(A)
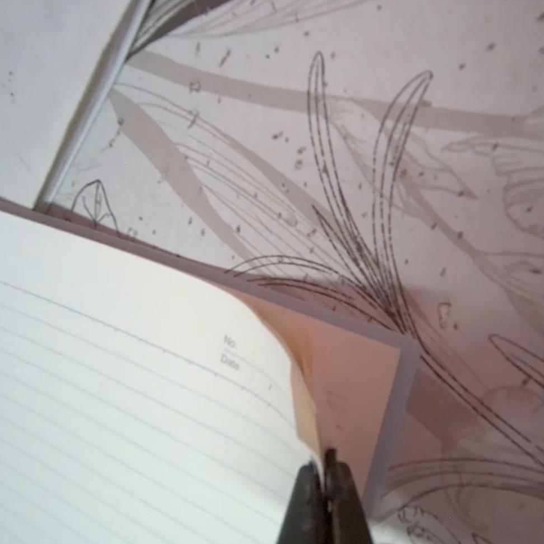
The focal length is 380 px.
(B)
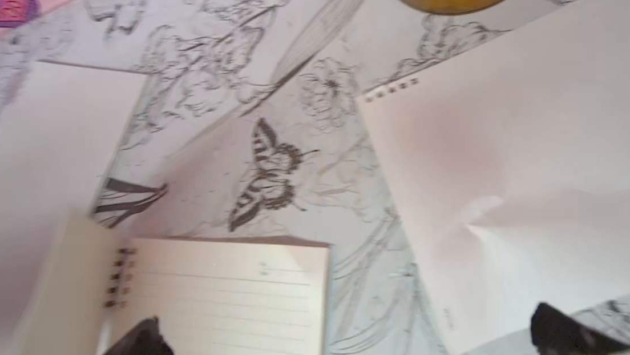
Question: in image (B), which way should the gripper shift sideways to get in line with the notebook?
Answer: Right.

